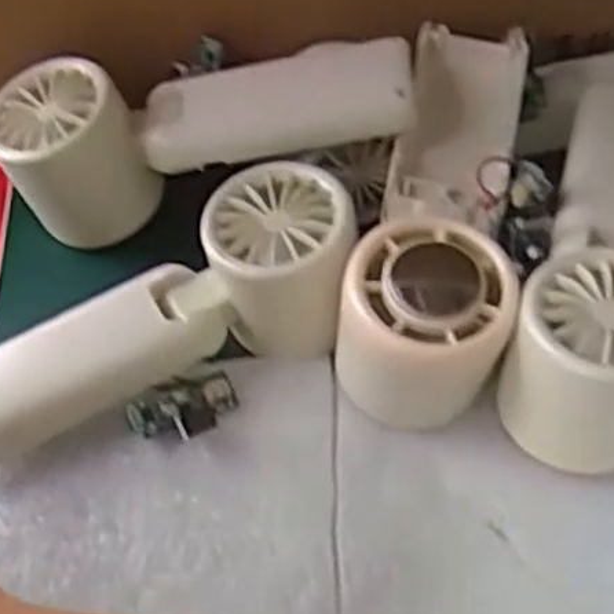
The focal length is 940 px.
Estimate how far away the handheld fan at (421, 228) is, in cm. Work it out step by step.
Endpoints: (447, 28), (404, 430)
True span ~ 15.1 cm
Span in pixels = sqrt((447 - 404)**2 + (430 - 28)**2) = 404 px
Distance = focal length * true span / span in pixels = 940 * 15.1 / 404 = 35.1 cm
